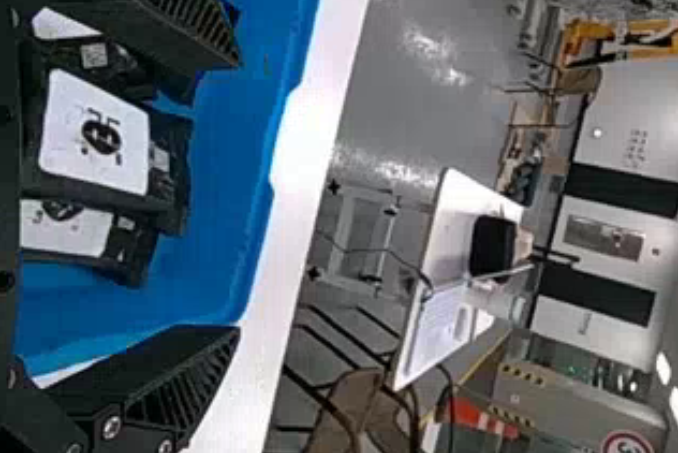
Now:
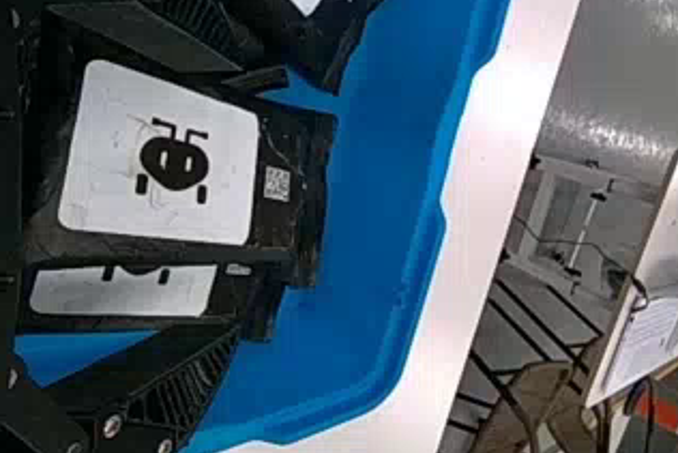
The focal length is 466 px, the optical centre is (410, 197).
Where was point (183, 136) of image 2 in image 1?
[105, 121]
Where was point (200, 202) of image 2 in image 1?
[117, 164]
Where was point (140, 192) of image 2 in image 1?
[83, 153]
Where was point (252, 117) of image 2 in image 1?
[144, 115]
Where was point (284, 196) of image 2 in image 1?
[166, 168]
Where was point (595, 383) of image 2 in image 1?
[399, 367]
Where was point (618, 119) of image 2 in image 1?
[405, 154]
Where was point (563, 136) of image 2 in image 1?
[359, 168]
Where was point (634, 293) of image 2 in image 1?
[422, 286]
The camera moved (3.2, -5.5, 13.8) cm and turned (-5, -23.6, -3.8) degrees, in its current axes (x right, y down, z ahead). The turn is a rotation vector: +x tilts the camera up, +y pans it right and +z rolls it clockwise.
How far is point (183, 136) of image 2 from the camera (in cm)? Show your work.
Same point in image 1: (105, 121)
Lens distortion: small
Corrected for the turn = (105, 121) rotated by (5, 23.6, 3.8) degrees = (334, 81)
Shift in x = 334 - 183 = 151 px
Pixels from centre = 334 - 410 = -76 px
Depth = (focal length * move right - pixels from centre * move ahead) / shift = (466 * 3.2 - (-76) * 13.8) / 151 = (1491.2 - (-1048.8)) / 151 = 2540 / 151 = 16.8 cm
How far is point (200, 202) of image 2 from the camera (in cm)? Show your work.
Same point in image 1: (117, 164)
Lens distortion: small
Corrected for the turn = (117, 164) rotated by (5, 23.6, 3.8) degrees = (342, 119)
Shift in x = 342 - 200 = 142 px
Pixels from centre = 342 - 410 = -68 px
Depth = (focal length * move right - pixels from centre * move ahead) / shift = (466 * 3.2 - (-68) * 13.8) / 142 = (1491.2 - (-938.4)) / 142 = 2429.6 / 142 = 17.1 cm
